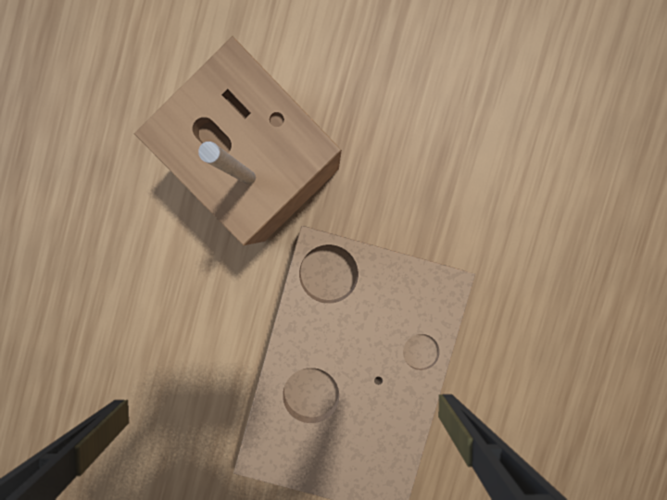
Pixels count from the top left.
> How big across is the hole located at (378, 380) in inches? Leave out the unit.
0.2
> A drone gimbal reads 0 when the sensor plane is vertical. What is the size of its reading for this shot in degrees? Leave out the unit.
87
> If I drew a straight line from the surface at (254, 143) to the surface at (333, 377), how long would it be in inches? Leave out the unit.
5.3
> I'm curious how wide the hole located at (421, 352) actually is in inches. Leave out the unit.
0.8
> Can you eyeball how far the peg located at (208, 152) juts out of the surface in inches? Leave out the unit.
2.6
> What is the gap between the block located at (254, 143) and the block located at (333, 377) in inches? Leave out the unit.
0.4
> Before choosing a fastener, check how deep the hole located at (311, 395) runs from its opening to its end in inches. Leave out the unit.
0.3
